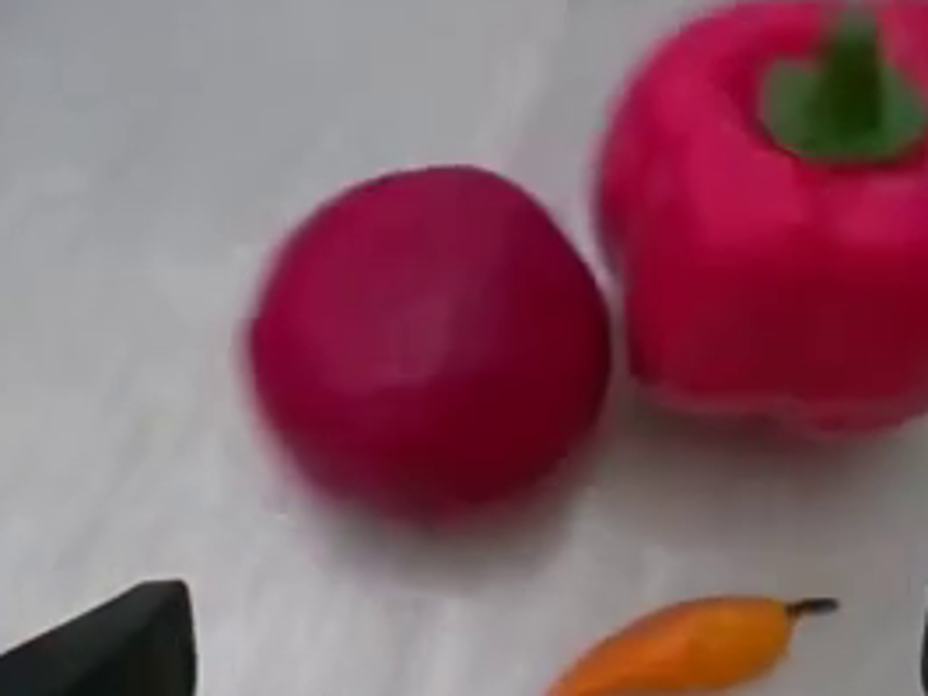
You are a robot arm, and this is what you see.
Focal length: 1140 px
Is the lumpy bell pepper @ (828, 159) lost if only the right half of the frame is kept? no
In a NumPy image array indexed as img[row, col] with row 0 at the top, is the row index of the lumpy bell pepper @ (828, 159) larger than that of the round tomato @ (428, 341)? no
Rotate the picture so its right edge becomes the top. Is the small orange chili pepper @ (670, 655) now below or above the round tomato @ (428, 341)? above
If you sort the round tomato @ (428, 341) and the small orange chili pepper @ (670, 655) by negative x ascending, which is at index 0, the round tomato @ (428, 341) or the small orange chili pepper @ (670, 655)? the small orange chili pepper
With columns numbered from the left edge, is the column shift that would bring the lumpy bell pepper @ (828, 159) to the centre negative or positive? negative
